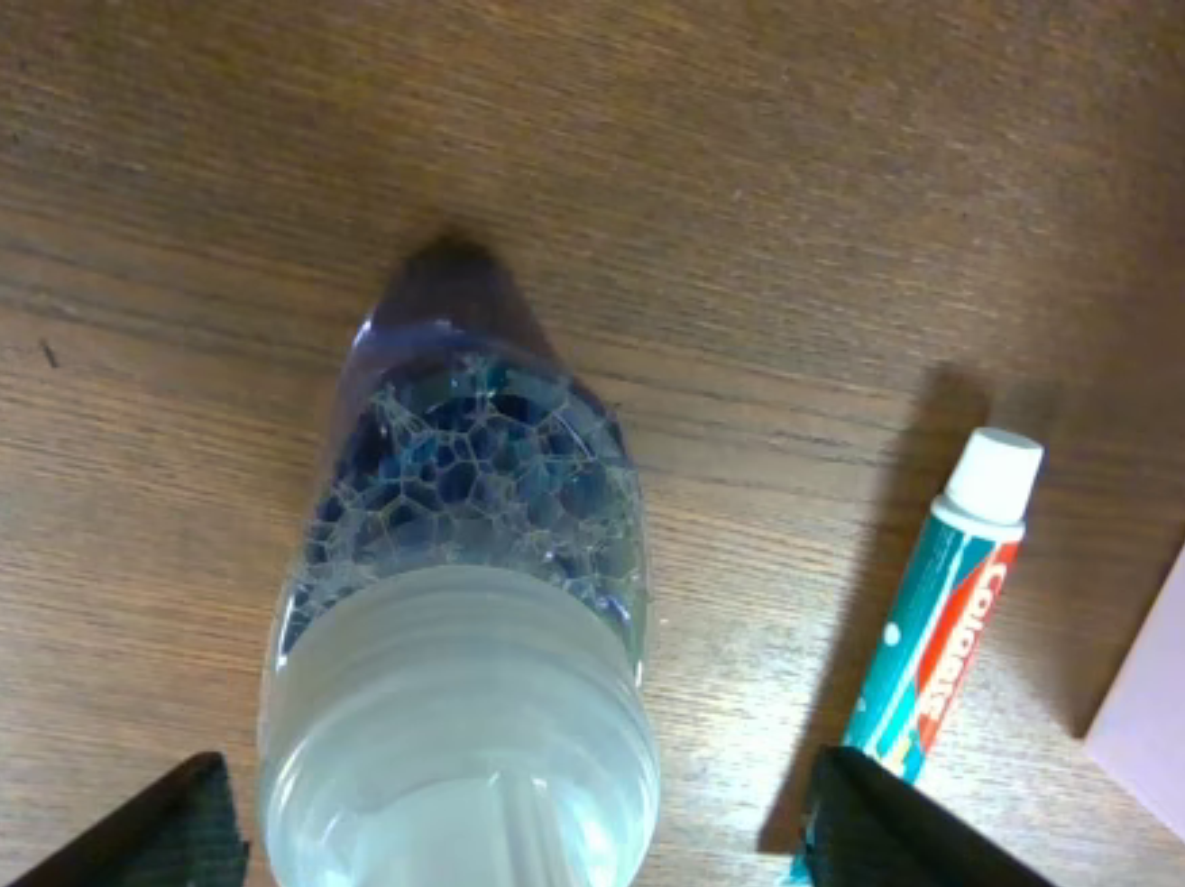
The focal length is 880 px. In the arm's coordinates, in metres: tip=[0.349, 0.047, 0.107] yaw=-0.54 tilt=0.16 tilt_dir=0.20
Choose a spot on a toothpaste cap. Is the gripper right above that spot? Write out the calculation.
Toothpaste cap: at (991, 488)
Spot straight below the gripper: (467, 460)
Gap right in the picture ≈ 0.124 m
Gap up in the picture ≈ -0.005 m
Picture right, in the arm's axes = (cos(yaw), sin(yaw)) = (cos(-0.54), sin(-0.54)) = (0.858, -0.514)
Picture up, in the arm's axes = (-sin(yaw), cos(yaw)) = (0.514, 0.858)
Move = gap right × picture right + gap up × picture up = 0.124 × (0.858, -0.514) + (-0.005) × (0.514, 0.858) = (0.104, -0.068) m
Target = tip + move = (0.349, 0.047) + (0.104, -0.068) = (0.453, -0.021) m
Distance to move = √(0.104² + (-0.068)²) = 0.124 m
Lined up (within 0.02 m)? 0.124 ≥ 0.02, so no
